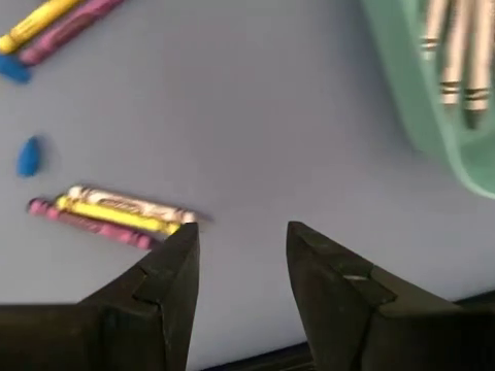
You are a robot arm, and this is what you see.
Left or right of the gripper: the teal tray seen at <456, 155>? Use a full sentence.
Compared with the jaws, the teal tray seen at <456, 155> is off to the right.

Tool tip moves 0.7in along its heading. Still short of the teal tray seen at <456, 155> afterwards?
Yes.

